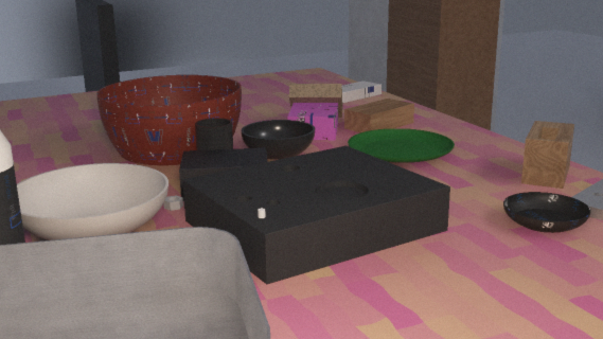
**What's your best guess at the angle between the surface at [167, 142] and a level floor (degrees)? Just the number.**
73

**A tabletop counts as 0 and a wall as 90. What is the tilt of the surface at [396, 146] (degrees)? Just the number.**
0

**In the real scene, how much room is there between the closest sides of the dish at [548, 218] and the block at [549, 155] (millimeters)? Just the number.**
72

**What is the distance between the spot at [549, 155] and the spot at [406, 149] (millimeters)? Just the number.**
208

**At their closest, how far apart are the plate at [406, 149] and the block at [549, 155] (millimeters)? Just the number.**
97

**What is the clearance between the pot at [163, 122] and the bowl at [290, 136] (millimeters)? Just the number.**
9

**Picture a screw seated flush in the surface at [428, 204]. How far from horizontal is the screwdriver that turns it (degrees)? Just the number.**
0

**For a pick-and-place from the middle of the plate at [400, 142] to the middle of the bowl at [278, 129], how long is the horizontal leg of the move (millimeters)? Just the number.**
168

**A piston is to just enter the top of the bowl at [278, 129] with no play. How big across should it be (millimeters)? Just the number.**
97

